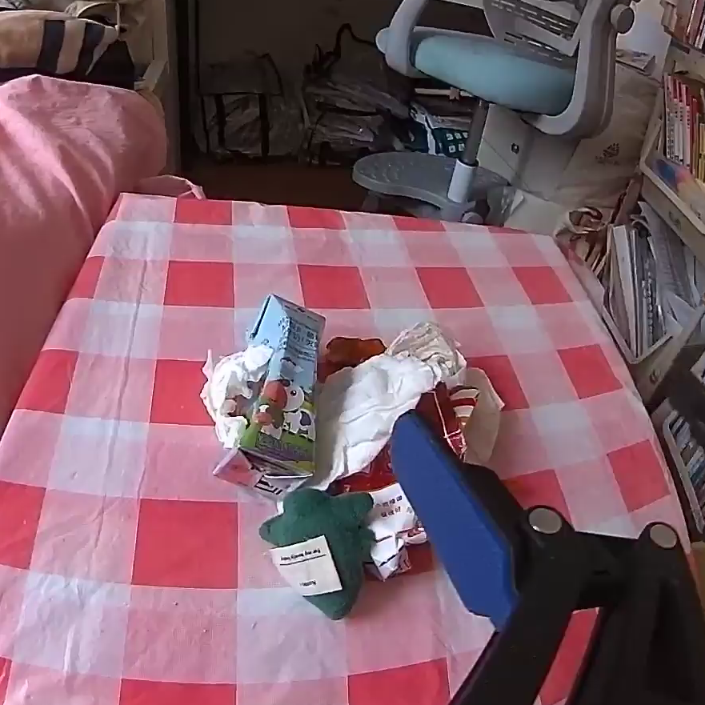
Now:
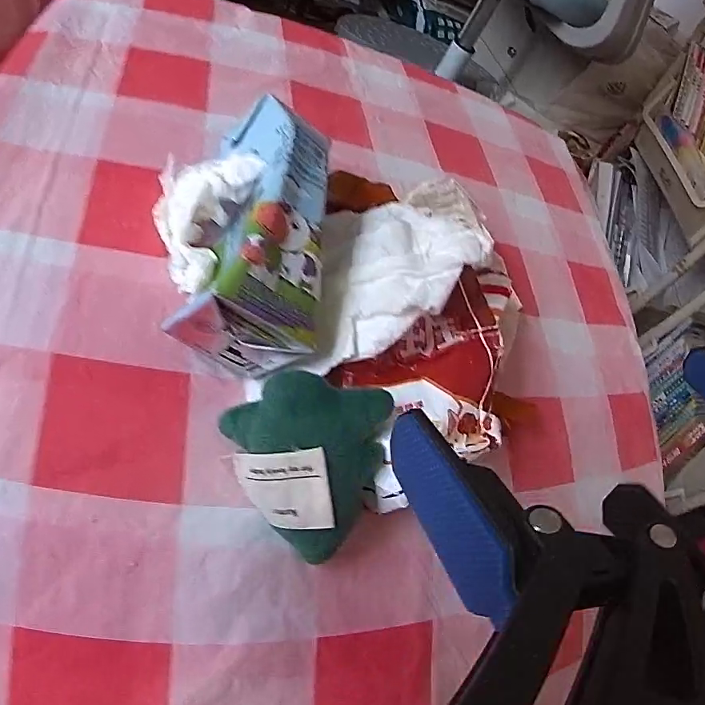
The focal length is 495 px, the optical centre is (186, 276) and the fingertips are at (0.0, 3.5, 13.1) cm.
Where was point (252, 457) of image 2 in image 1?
[281, 549]
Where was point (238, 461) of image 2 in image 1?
[273, 554]
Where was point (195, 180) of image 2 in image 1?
[225, 370]
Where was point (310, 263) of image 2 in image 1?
[305, 417]
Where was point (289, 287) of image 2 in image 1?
[291, 436]
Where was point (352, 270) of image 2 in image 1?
[343, 414]
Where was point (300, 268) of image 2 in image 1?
[298, 421]
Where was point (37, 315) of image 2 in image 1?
[126, 475]
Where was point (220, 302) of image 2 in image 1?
[245, 452]
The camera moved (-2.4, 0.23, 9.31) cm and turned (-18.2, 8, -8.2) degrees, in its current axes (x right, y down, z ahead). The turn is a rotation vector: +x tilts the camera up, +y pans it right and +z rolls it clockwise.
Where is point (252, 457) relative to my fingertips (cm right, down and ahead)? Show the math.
Same point in image 1: (281, 549)
Lens distortion: too large to triangulate
Depth: about 16.6 cm
Right of the camera: about 2.3 cm
Down from the camera: about 6.4 cm
Offset = (right, down, depth) - fingertips = (2.3, 6.4, 16.6) - (0.0, 3.5, 13.1) = (2.3, 2.9, 3.5) cm
Would closing now pinch that exact spot? no
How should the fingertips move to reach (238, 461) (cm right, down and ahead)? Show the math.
Same point in image 1: (273, 554)
Lens distortion: too large to triangulate
Depth: about 17.1 cm
Right of the camera: about 1.9 cm
Down from the camera: about 6.8 cm
Offset = (right, down, depth) - fingertips = (1.9, 6.8, 17.1) - (0.0, 3.5, 13.1) = (1.9, 3.3, 4.0) cm
Would closing now pinch that exact spot? no
